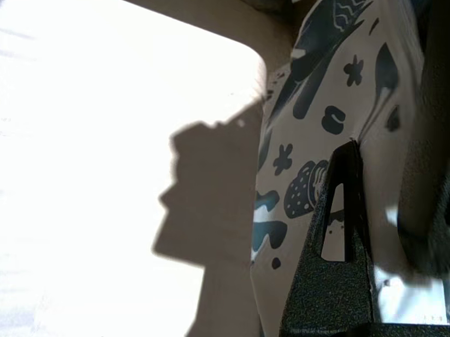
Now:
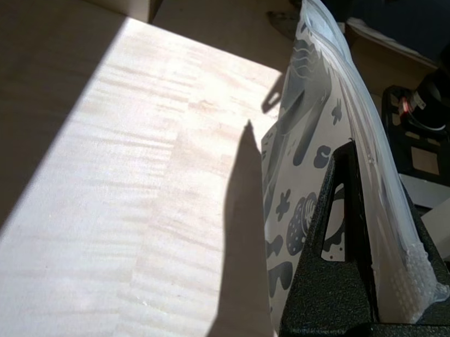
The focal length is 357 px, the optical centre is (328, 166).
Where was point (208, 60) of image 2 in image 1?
[140, 27]
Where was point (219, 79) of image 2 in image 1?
[155, 51]
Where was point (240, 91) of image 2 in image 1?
[182, 66]
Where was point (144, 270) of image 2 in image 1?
[56, 309]
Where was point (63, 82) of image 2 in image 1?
out of view
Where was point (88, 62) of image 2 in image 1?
out of view
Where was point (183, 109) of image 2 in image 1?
[106, 91]
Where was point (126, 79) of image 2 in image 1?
[23, 52]
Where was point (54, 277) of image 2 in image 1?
out of view
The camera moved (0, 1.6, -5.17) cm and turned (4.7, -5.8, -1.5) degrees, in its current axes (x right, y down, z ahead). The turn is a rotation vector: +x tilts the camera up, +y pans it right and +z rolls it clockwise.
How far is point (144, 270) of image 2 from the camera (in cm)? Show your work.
In image 1: (56, 309)
Lens distortion: small
Without the rotation = (56, 309) rotated by (-4.7, 5.8, 1.5) degrees = (97, 326)
Parallax in y = 326 − 270 = 56 px
Pixels from centre = 326 − 166 = 160 px
Depth = (focal length × move down − pixels from centre × move ahead) ÷ parallax = (357 × 1.6 − 160 × (-5.17)) ÷ 56 = (571.2 − (-827.2)) ÷ 56 = 1398.4 ÷ 56 = 25.0 cm
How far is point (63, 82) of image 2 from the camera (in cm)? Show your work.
In image 1: out of view, so can't triangulate
Depth ≈ 29.7 cm
